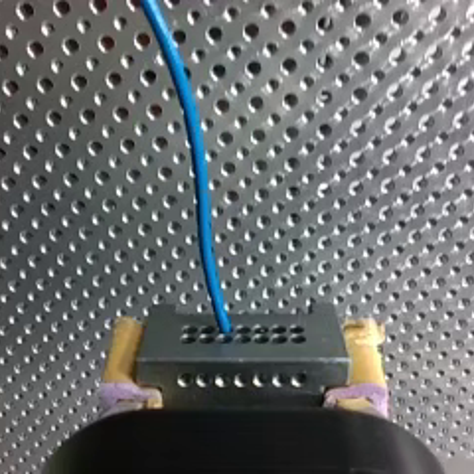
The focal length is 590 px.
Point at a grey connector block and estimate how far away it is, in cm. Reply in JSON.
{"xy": [271, 364], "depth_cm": 11.0}
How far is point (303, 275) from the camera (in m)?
0.42
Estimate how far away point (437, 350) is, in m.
0.46
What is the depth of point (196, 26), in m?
0.32
